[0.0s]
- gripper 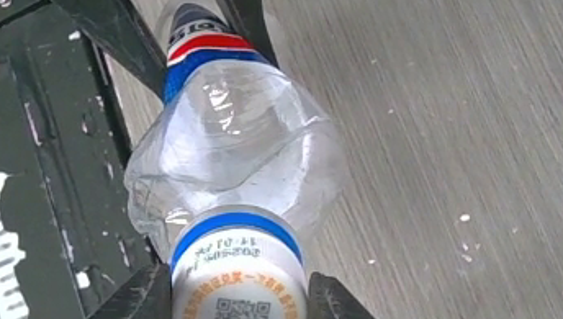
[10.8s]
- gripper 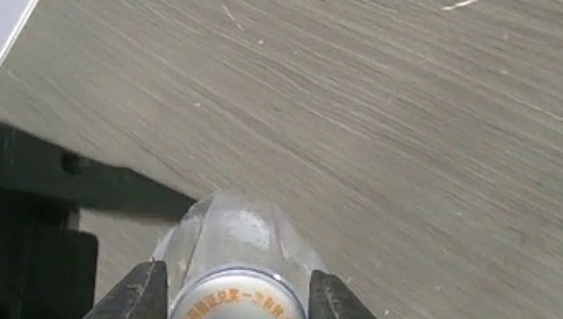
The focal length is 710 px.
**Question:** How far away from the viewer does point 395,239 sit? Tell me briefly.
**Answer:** Somewhere near 0.468 m.

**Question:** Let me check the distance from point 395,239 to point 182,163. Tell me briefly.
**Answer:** roughly 0.198 m

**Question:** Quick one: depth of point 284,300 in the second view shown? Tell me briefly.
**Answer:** 0.131 m.

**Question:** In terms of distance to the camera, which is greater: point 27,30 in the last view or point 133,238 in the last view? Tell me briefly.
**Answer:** Point 27,30 in the last view, by depth.

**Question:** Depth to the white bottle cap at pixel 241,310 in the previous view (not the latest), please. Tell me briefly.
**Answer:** It's about 0.143 m away.

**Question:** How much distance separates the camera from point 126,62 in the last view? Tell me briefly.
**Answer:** I'd say 0.646 m.

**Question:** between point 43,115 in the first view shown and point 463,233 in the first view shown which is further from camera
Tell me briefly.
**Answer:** Farther: point 43,115 in the first view shown

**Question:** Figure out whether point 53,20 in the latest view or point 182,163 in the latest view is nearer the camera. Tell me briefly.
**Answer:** Looks like point 182,163 in the latest view.

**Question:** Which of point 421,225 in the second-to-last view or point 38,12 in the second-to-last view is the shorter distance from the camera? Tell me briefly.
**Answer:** The nearer one is point 421,225 in the second-to-last view.

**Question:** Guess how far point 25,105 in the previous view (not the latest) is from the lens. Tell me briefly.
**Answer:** Close to 0.520 m.

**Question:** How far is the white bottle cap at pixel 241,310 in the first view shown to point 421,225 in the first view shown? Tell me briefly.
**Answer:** I get 0.309 m.

